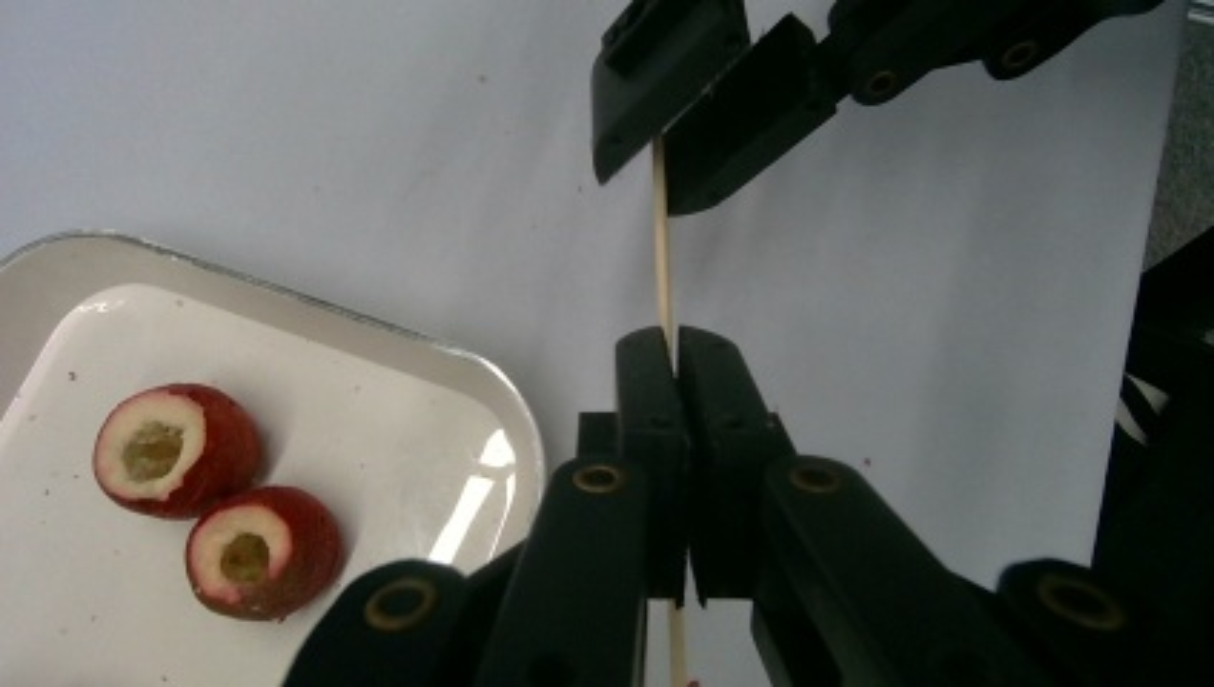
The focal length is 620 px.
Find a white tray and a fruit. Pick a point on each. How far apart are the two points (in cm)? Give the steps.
White tray: pixel (399, 425), depth: about 15.6 cm
Fruit: pixel (178, 447), depth: about 14.2 cm
Offset in the image plane: about 4.6 cm
Depth offset = 15.6 - 14.2 = 1.4 cm
Distance = sqrt(offset in the image plane^2 + depth offset^2) = sqrt(4.6^2 + 1.4^2) = 4.8 cm
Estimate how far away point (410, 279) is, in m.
0.168
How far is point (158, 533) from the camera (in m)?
0.151
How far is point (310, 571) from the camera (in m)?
0.136
